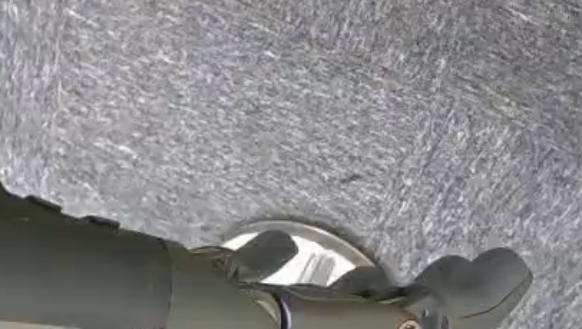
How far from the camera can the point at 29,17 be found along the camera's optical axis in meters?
0.86

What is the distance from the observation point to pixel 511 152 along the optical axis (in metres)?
0.68

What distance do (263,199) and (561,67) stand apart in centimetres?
43.4

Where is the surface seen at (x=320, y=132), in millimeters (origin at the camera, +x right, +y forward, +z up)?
(39, 772, 41)

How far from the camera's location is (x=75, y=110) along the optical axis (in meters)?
0.93

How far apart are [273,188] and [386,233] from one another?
0.538ft

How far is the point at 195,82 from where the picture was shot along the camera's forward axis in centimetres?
81.1

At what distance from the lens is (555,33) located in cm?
59.1

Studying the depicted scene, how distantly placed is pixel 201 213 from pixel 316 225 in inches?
7.14

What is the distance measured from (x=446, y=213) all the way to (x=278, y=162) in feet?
0.74

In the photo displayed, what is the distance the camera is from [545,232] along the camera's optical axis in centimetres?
71.1

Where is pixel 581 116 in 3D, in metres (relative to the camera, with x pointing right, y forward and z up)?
(0.307, 0.622, 0.050)

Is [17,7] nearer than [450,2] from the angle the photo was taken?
No

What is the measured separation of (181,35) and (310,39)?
17.3 centimetres

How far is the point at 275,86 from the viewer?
76.5cm

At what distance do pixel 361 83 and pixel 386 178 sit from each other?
12.9 cm

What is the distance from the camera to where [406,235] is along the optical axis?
2.625 feet

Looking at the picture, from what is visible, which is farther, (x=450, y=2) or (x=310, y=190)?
(x=310, y=190)

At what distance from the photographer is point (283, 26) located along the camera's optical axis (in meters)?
0.71

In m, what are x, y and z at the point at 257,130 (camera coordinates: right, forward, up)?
(-0.041, 0.811, 0.045)

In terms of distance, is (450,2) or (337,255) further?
(337,255)
